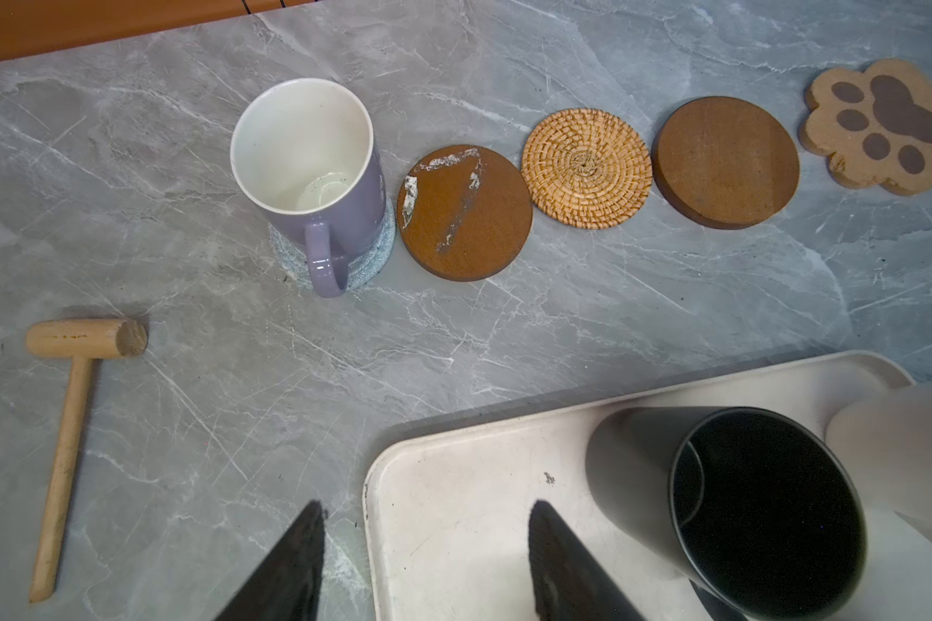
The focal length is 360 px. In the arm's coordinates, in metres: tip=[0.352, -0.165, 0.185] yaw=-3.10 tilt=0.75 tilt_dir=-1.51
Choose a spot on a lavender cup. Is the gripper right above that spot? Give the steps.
Lavender cup: at (302, 151)
Where the gripper would land: (434, 463)
Gap right in the picture ≈ -0.097 m
Gap up in the picture ≈ 0.206 m
Picture right, in the arm's axes = (cos(yaw), sin(yaw)) = (cos(-3.10), sin(-3.10)) = (-0.999, -0.042)
Picture up, in the arm's axes = (-sin(yaw), cos(yaw)) = (0.042, -0.999)
Move = gap right * picture right + gap up * picture up = -0.097 * (-0.999, -0.042) + 0.206 * (0.042, -0.999) = (0.106, -0.202) m
New position = tip + move = (0.352, -0.165) + (0.106, -0.202) = (0.458, -0.367) m
Length of the move = sqrt(0.106^2 + (-0.202)^2) = 0.228 m
Lined up (within 0.02 m)? 0.228 >= 0.02, so no
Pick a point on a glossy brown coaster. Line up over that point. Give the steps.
Glossy brown coaster: at (464, 211)
Where the gripper would land: (434, 463)
Gap right in the picture ≈ 0.024 m
Gap up in the picture ≈ 0.178 m
Picture right, in the arm's axes = (cos(yaw), sin(yaw)) = (cos(-3.10), sin(-3.10)) = (-0.999, -0.042)
Picture up, in the arm's axes = (-sin(yaw), cos(yaw)) = (0.042, -0.999)
Move = gap right * picture right + gap up * picture up = 0.024 * (-0.999, -0.042) + 0.178 * (0.042, -0.999) = (-0.017, -0.179) m
New position = tip + move = (0.352, -0.165) + (-0.017, -0.179) = (0.335, -0.344) m
Length of the move = sqrt((-0.017)^2 + (-0.179)^2) = 0.180 m
Lined up to begin with (within 0.02 m)? 0.180 >= 0.02, so no
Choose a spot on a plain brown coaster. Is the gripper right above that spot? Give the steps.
Plain brown coaster: at (726, 160)
Where the gripper would land: (434, 463)
Gap right in the picture ≈ 0.236 m
Gap up in the picture ≈ 0.216 m
Picture right, in the arm's axes = (cos(yaw), sin(yaw)) = (cos(-3.10), sin(-3.10)) = (-0.999, -0.042)
Picture up, in the arm's axes = (-sin(yaw), cos(yaw)) = (0.042, -0.999)
Move = gap right * picture right + gap up * picture up = 0.236 * (-0.999, -0.042) + 0.216 * (0.042, -0.999) = (-0.227, -0.226) m
New position = tip + move = (0.352, -0.165) + (-0.227, -0.226) = (0.125, -0.391) m
Length of the move = sqrt((-0.227)^2 + (-0.226)^2) = 0.320 m
Lined up (within 0.02 m)? 0.320 >= 0.02, so no
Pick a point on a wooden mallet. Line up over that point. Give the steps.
Wooden mallet: at (87, 340)
Where the gripper would land: (434, 463)
Gap right in the picture ≈ -0.252 m
Gap up in the picture ≈ 0.080 m
Picture right, in the arm's axes = (cos(yaw), sin(yaw)) = (cos(-3.10), sin(-3.10)) = (-0.999, -0.042)
Picture up, in the arm's axes = (-sin(yaw), cos(yaw)) = (0.042, -0.999)
Move = gap right * picture right + gap up * picture up = -0.252 * (-0.999, -0.042) + 0.080 * (0.042, -0.999) = (0.255, -0.069) m
New position = tip + move = (0.352, -0.165) + (0.255, -0.069) = (0.607, -0.234) m
Length of the move = sqrt(0.255^2 + (-0.069)^2) = 0.264 m
Lined up to begin with (within 0.02 m)? 0.264 >= 0.02, so no
